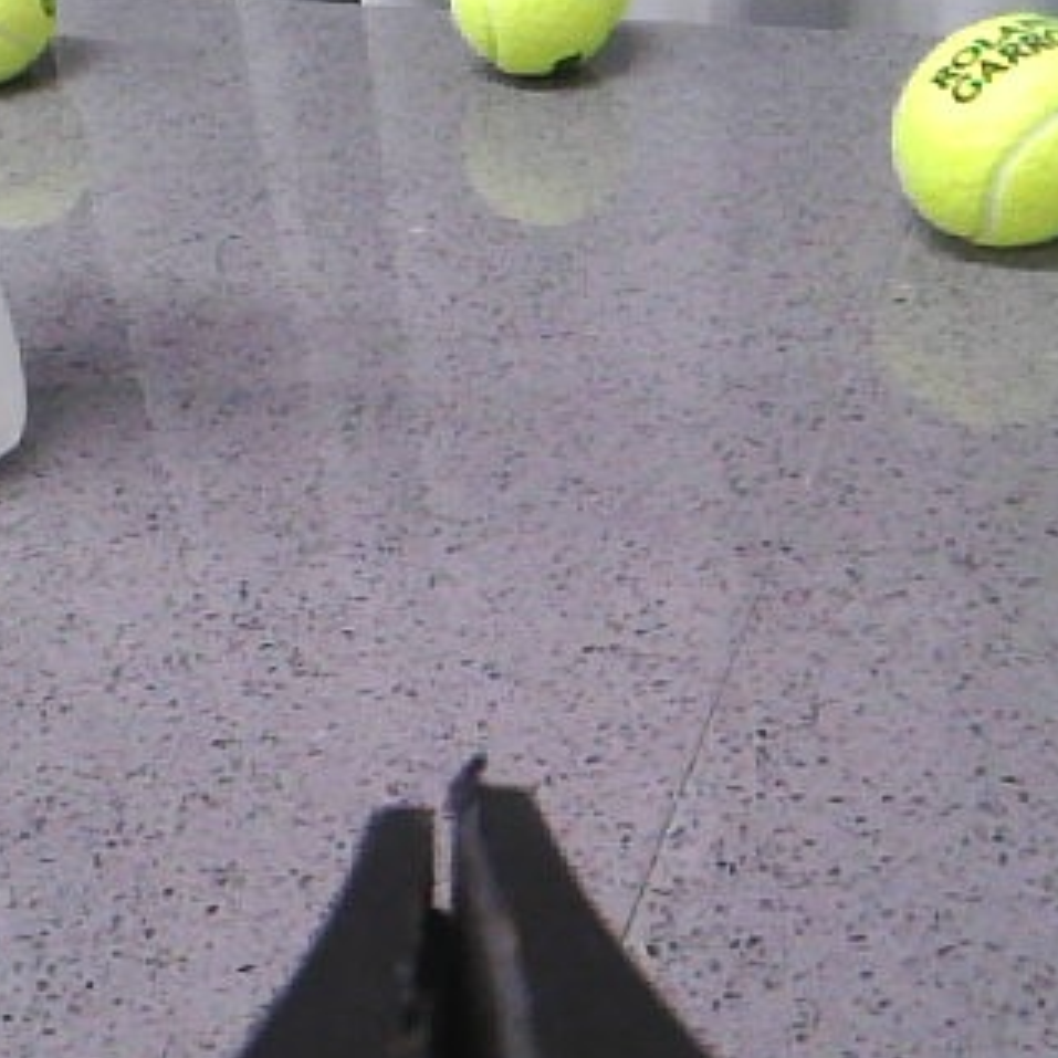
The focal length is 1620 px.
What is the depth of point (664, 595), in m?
0.364
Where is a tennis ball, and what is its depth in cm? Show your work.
Location: (1013, 121)
Edges: (1014, 14), (1014, 243)
Size in pixels = 243 - 14 = 229 px
Actual size ~ 6.2 cm
Depth = focal length * actual size / size in pixels = 1620 * 6.2 / 229 = 43.9 cm
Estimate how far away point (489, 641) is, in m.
0.357
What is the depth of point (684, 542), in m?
0.379
